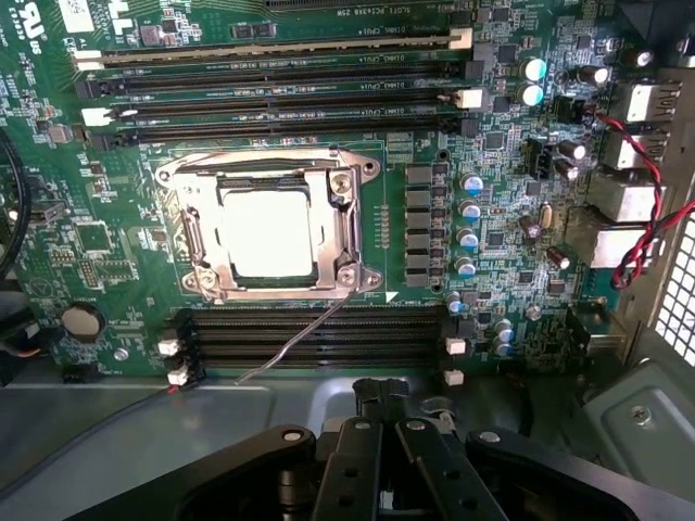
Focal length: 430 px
Input: Please determine whether the cpu at (265, 230) is closer to the camera than the spot at (409, 27).
Output: No
Input: Would the spot at (342, 358) be more than 520 mm from the camera in this shot?
Output: No
Input: Along the camera's depth axis, how much farther is the spot at (308, 261) than the spot at (432, 100)?
Output: 32 mm
Input: I need to know: is the spot at (286, 310) over 100 mm from the camera?
Output: Yes
Input: Of the spot at (108, 344) and the spot at (610, 488), which is a longer way from the camera?
Output: The spot at (108, 344)
Input: How far off is the spot at (432, 100) from the cpu at (265, 230)?
Output: 93 mm
